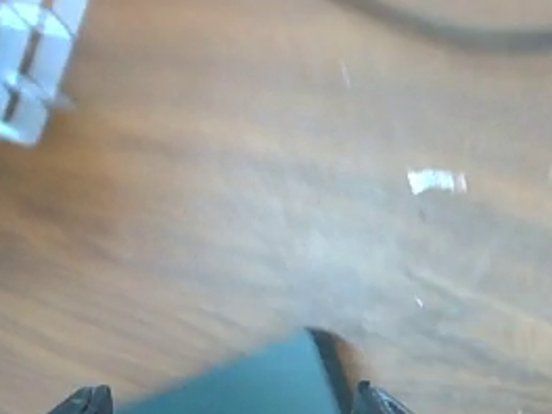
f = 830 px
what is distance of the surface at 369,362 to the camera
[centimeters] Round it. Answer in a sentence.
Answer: The surface at 369,362 lies at roughly 31 cm from the camera.
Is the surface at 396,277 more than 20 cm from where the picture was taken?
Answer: Yes
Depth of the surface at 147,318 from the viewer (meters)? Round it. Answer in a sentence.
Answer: The depth of the surface at 147,318 is 0.35 m.
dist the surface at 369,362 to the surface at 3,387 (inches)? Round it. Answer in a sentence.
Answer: The real-world distance between the surface at 369,362 and the surface at 3,387 is approximately 7 in.
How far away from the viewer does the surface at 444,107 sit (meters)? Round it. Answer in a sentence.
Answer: The distance from the camera to the surface at 444,107 is 0.32 m.
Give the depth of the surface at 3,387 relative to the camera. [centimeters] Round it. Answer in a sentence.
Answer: The surface at 3,387 has a depth from the camera of 37 cm.
